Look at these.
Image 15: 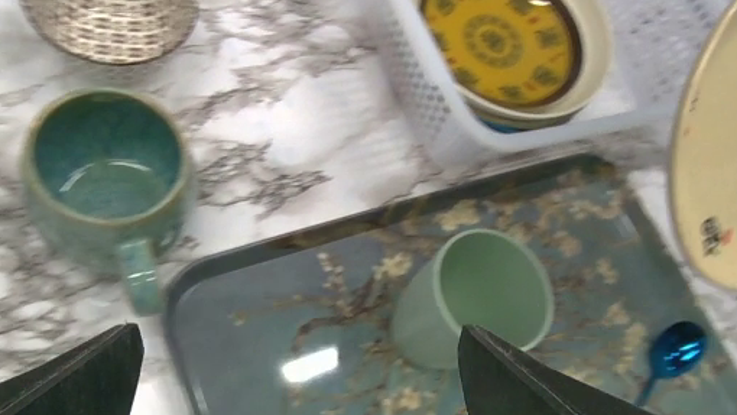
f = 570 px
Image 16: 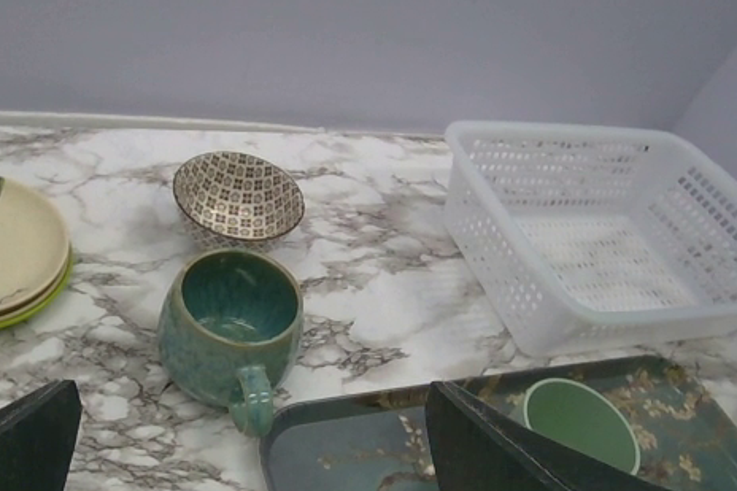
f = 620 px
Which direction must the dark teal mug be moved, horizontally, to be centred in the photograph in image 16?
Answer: right
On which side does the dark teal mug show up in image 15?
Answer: left
